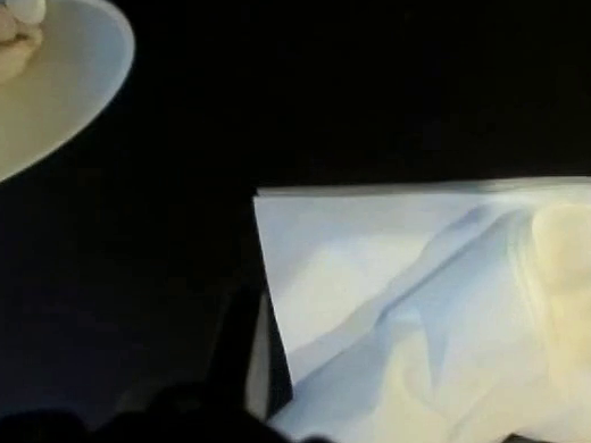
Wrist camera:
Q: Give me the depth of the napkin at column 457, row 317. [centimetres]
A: 38.3 cm.
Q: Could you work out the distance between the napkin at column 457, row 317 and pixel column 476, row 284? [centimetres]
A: 2.2 cm.
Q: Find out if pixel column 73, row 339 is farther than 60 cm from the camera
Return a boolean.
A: False
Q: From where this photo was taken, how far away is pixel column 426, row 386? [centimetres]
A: 40.8 cm.
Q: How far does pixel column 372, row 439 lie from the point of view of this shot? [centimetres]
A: 41.4 cm.
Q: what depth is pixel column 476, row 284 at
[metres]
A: 0.370 m.
